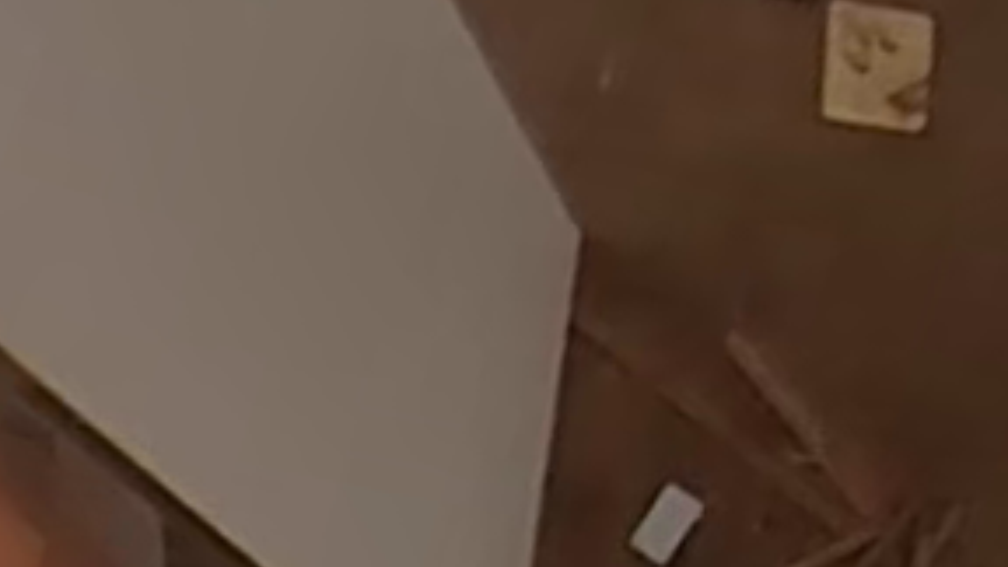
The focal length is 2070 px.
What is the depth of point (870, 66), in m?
1.26
